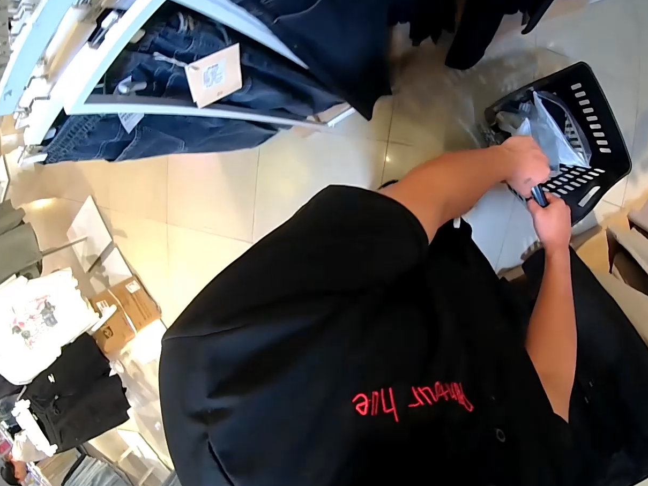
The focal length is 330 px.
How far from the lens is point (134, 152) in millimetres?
559

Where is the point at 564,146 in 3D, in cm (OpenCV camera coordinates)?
(75.1, -31.1, 79.7)

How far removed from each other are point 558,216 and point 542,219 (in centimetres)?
3.4

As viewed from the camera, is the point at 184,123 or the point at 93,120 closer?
the point at 93,120

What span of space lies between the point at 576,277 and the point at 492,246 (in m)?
0.50

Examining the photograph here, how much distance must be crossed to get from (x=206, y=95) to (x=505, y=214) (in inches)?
52.26

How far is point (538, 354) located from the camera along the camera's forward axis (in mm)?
358

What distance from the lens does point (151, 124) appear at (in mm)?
542

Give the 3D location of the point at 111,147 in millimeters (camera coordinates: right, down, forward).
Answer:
(-397, -182, 505)

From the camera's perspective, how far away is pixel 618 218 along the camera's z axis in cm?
102.8

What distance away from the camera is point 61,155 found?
427 millimetres

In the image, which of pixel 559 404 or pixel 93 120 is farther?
pixel 93 120

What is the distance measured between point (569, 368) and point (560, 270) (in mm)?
180

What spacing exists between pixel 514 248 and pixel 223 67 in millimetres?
1335

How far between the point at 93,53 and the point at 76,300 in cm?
175.1

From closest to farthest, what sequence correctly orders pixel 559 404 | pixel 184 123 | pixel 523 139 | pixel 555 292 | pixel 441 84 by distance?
pixel 559 404 → pixel 555 292 → pixel 523 139 → pixel 184 123 → pixel 441 84

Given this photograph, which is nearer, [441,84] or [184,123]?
[184,123]

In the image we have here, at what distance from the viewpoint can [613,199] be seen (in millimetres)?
1077

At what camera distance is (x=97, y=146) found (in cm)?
47.7

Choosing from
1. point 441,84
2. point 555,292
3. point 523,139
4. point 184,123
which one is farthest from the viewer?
point 441,84

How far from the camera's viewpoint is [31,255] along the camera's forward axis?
4.267 ft

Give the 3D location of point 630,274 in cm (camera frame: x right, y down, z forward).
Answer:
(118.7, 10.5, 85.2)

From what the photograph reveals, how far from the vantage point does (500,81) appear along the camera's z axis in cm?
117.4
